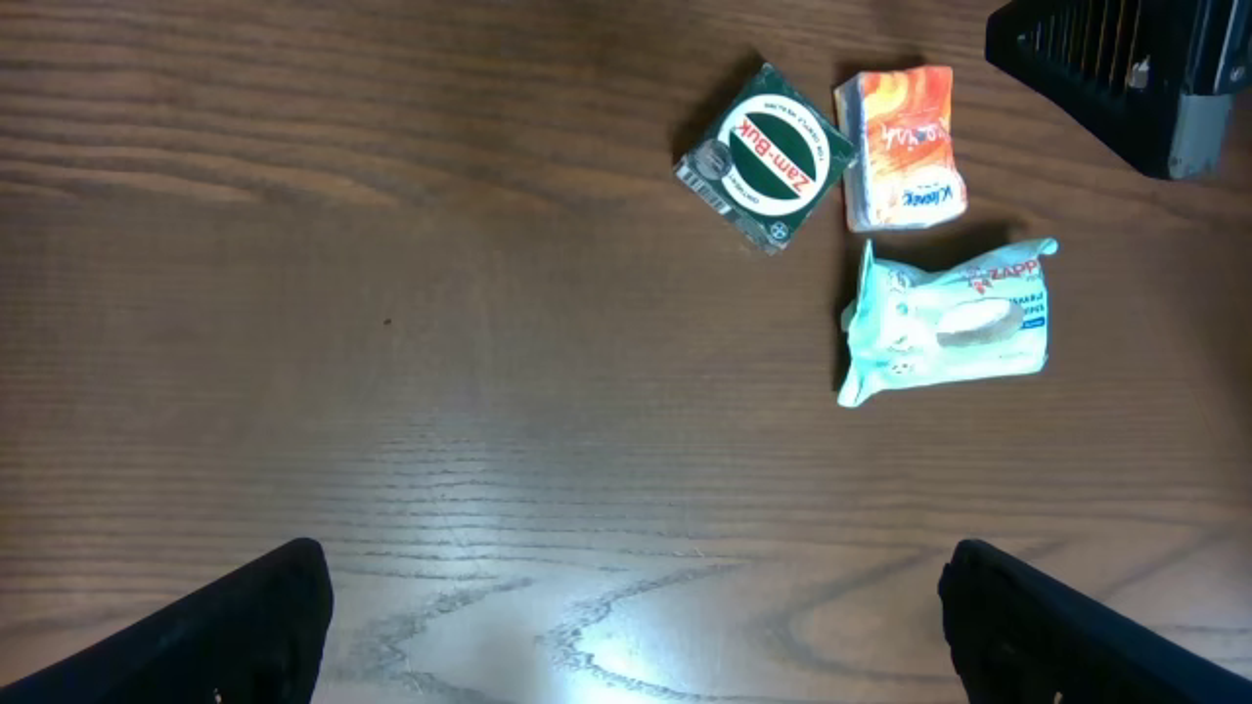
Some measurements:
Input: Planning a pinch grasp: is the dark green Zam-Buk packet narrower than the 5 inches finger gap? (Y/N)
Output: Y
